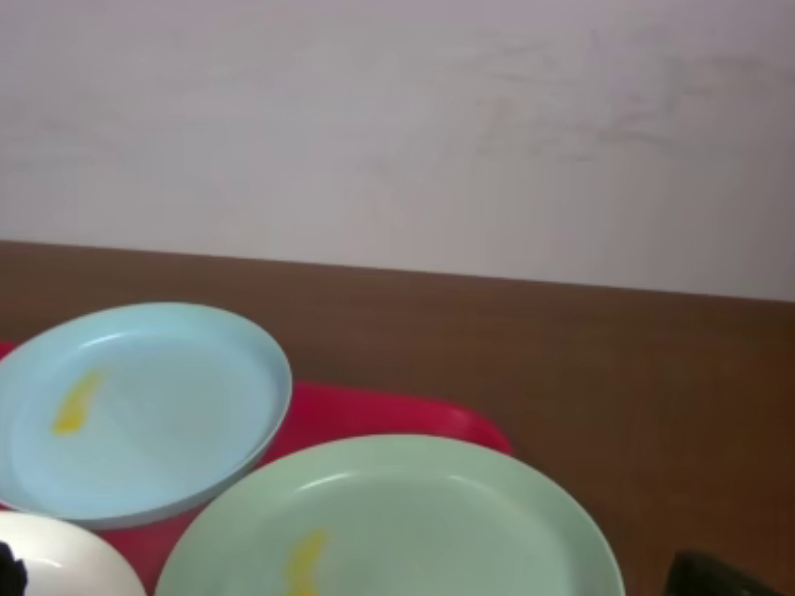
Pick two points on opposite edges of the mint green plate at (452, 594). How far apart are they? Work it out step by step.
Actual span ~ 18.5 cm
Edges: (164, 572), (617, 572)
Span in pixels = 617 - 164 = 453 px
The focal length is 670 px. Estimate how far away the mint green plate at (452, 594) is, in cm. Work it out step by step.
Depth = focal length * actual span / span in pixels = 670 * 18.5 / 453 = 27.4 cm
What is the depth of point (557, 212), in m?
0.587
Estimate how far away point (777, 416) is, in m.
0.430
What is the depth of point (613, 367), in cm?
48.3
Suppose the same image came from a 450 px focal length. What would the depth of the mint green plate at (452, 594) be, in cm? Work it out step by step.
Depth = focal length * actual span / span in pixels = 450 * 18.5 / 453 = 18.4 cm
